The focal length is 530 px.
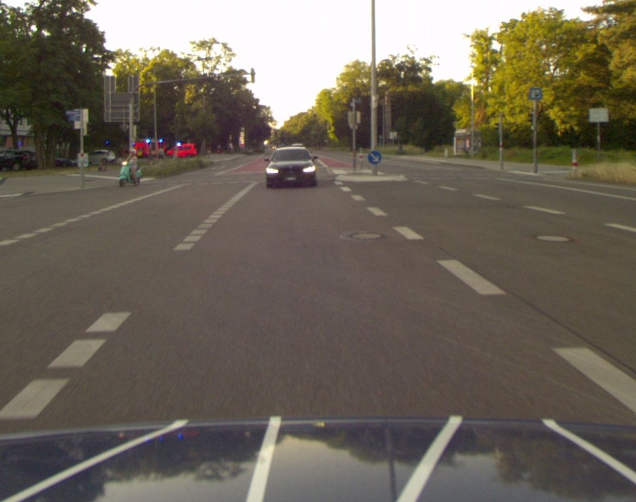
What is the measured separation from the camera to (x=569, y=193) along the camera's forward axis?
16985mm

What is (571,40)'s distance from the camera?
60764mm

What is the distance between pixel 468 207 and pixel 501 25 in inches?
2913

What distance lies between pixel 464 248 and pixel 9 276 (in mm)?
6551

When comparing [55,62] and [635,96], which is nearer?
[55,62]

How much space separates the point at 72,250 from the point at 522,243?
289 inches

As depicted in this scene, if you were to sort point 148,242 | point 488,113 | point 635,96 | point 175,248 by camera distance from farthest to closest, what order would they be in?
point 488,113 → point 635,96 → point 148,242 → point 175,248

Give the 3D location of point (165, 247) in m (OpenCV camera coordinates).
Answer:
(-2.59, -0.08, 8.85)

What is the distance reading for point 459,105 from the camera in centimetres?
7120

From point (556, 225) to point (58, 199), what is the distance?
15580mm

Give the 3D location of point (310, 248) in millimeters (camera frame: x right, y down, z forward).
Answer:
(-167, -69, 8528)

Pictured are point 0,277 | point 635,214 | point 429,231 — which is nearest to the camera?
point 0,277

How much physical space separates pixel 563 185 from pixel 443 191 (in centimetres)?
558

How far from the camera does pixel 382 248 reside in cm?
840

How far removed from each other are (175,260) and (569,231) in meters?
7.15

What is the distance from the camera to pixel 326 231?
10130 millimetres

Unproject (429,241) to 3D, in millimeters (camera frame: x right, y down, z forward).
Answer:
(1776, -203, 9008)

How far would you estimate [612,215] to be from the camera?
1251 cm

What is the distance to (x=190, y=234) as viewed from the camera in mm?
9935

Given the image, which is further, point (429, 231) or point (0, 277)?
point (429, 231)

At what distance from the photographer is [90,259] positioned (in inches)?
314

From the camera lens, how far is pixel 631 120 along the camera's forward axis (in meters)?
63.3

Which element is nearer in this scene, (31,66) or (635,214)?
(635,214)
